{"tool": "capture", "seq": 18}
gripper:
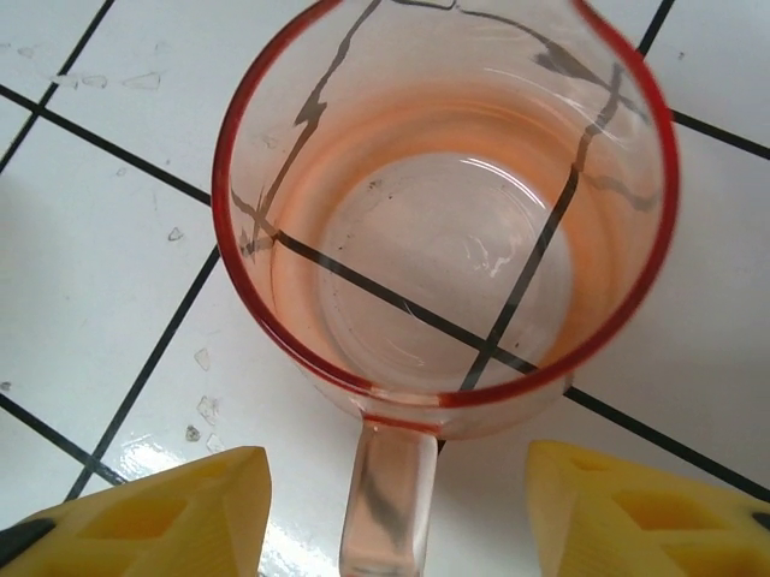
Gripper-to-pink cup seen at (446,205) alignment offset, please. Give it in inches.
right by 0.8 inches, up by 1.0 inches
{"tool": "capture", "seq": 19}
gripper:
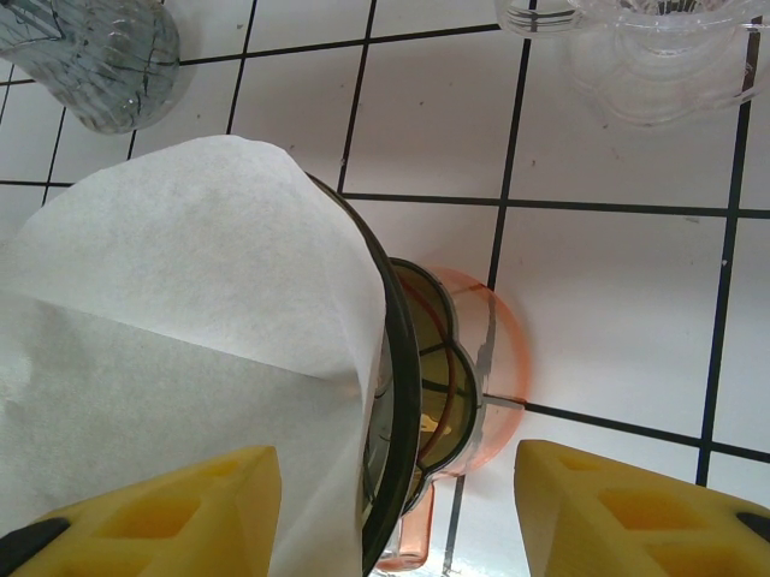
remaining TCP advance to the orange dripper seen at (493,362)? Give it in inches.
~5.1 inches
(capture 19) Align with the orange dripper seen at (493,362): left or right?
right
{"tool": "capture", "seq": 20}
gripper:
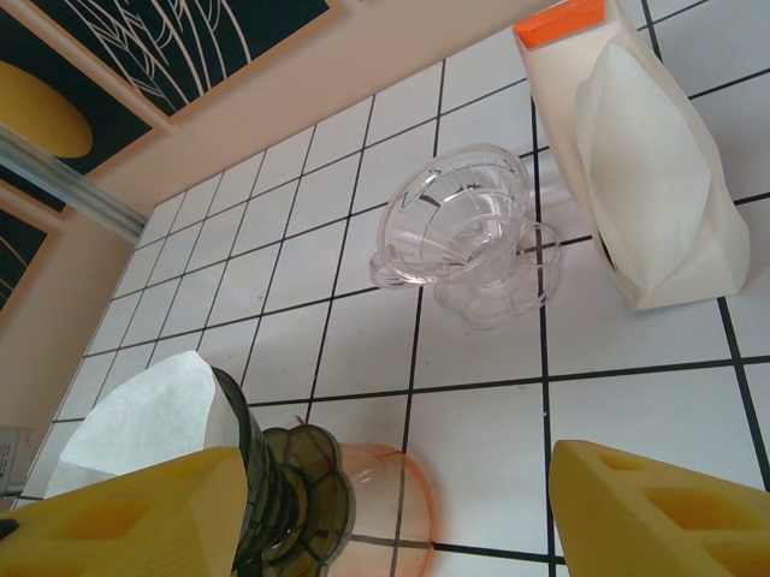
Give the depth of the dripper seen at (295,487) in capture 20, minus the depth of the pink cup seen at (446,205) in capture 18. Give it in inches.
3.3 inches
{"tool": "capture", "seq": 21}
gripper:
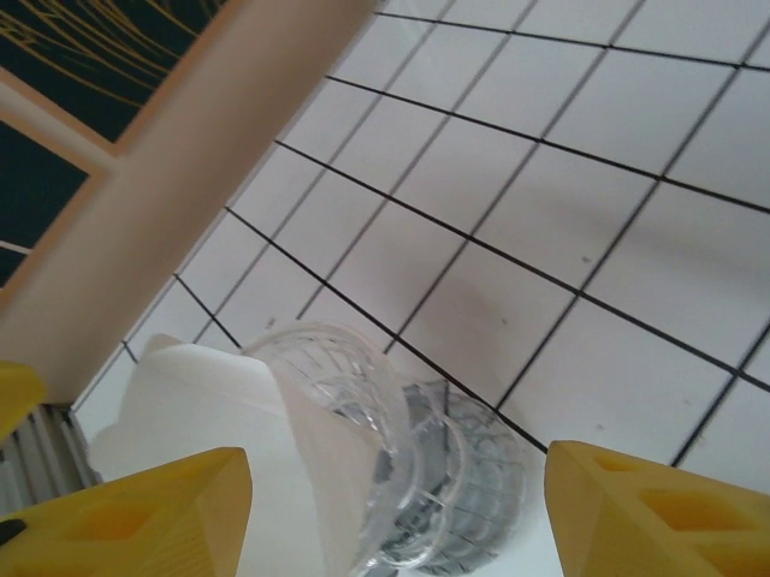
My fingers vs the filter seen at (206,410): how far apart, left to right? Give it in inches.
left by 2.1 inches
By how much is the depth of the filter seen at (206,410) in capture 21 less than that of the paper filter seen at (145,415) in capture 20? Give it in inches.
3.2 inches
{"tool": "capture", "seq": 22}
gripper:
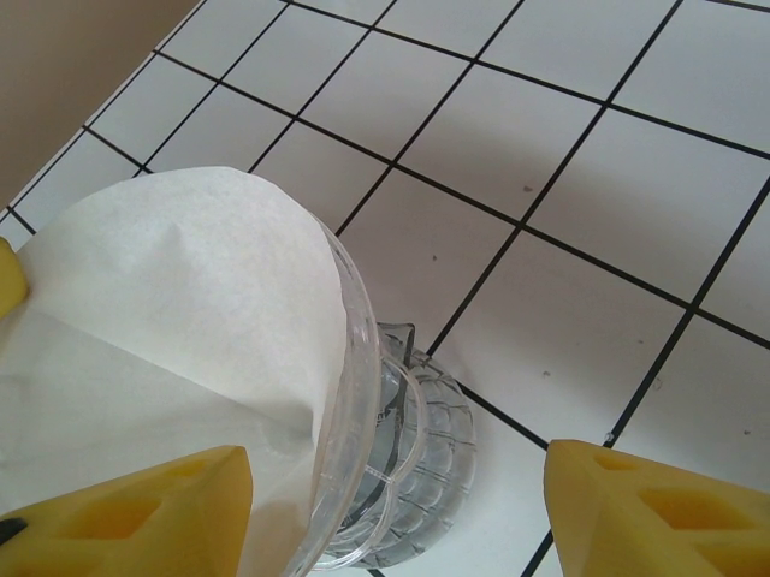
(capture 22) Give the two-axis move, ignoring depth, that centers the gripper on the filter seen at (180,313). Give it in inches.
left by 2.2 inches, up by 0.5 inches
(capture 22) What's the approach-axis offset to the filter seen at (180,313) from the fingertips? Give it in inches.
~1.6 inches
